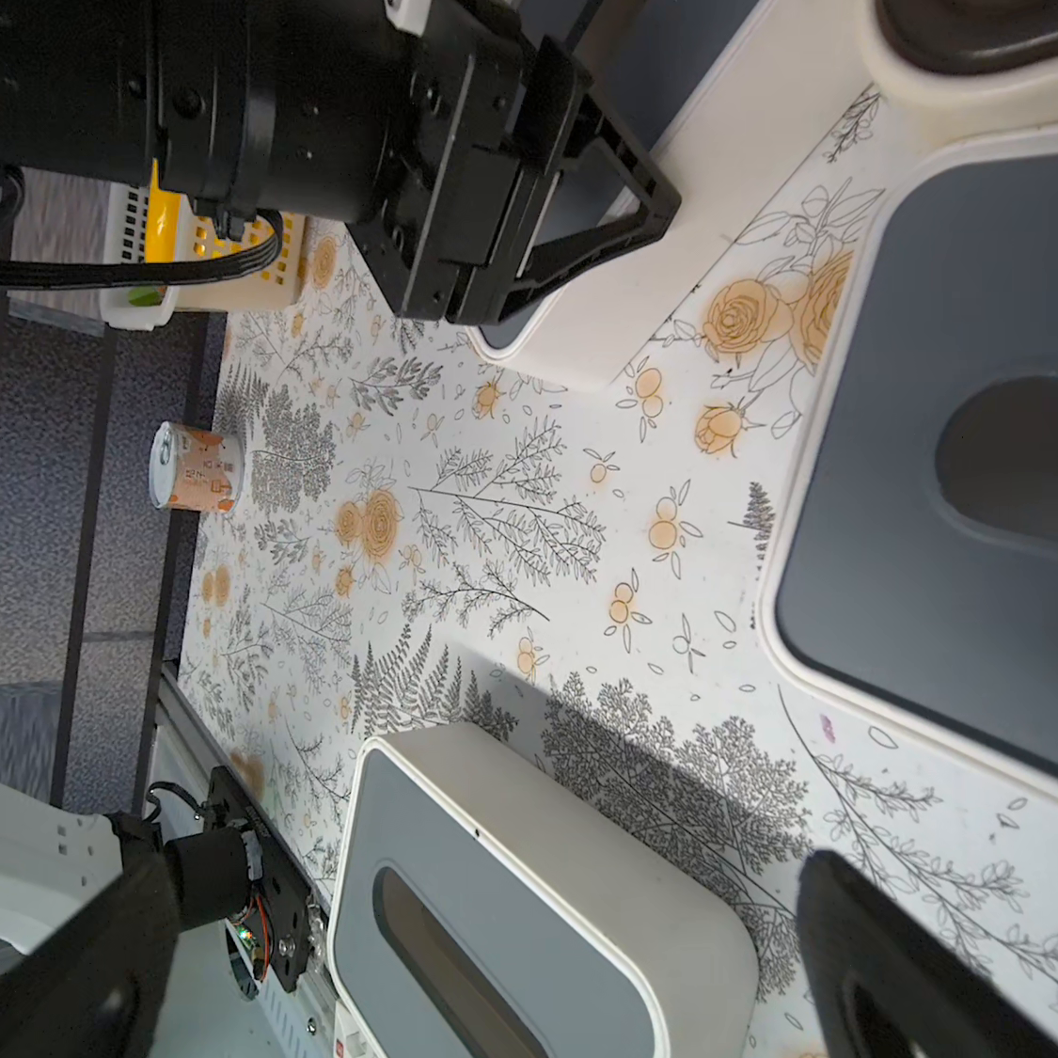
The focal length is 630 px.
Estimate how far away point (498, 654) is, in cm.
32.7
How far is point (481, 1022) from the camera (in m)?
0.235
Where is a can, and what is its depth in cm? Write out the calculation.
Pixel: (198, 469)
Endpoints: (149, 463), (243, 475)
Size in pixels = √((243 − 149)² + (475 − 463)²) = 95 px
Actual size ≈ 8.7 cm
Depth = focal length × actual size / size in pixels = 630 × 8.7 / 95 = 57.7 cm
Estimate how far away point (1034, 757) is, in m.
0.126
